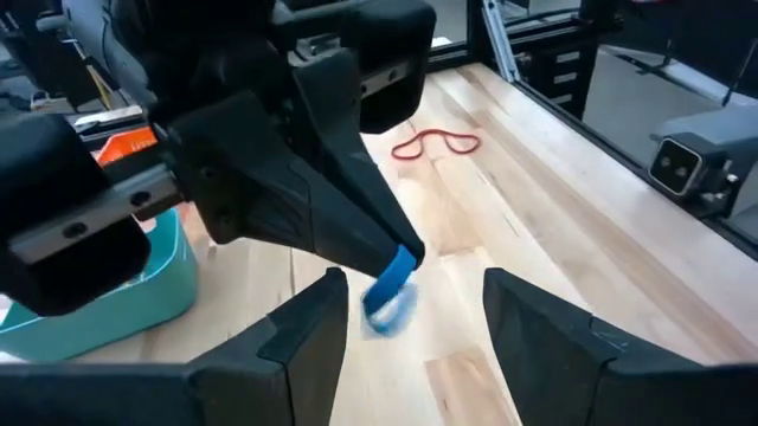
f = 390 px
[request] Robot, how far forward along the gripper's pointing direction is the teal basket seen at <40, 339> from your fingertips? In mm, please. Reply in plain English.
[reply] Moving straight along its axis, the tool tip reaches the level of the teal basket seen at <40, 339> after 137 millimeters.
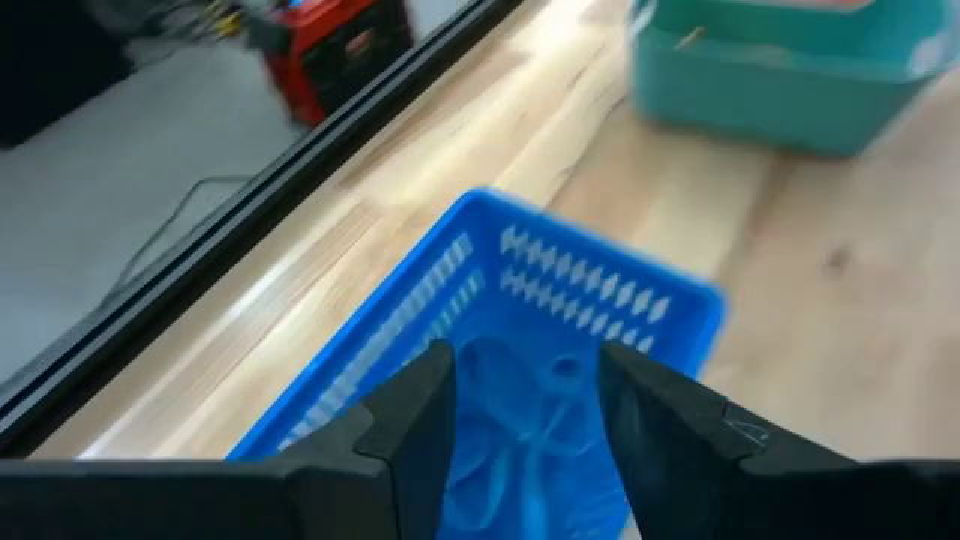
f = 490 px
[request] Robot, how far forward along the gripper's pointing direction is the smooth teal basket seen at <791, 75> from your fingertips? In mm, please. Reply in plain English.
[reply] Moving straight along its axis, the tool tip reaches the level of the smooth teal basket seen at <791, 75> after 159 millimeters.
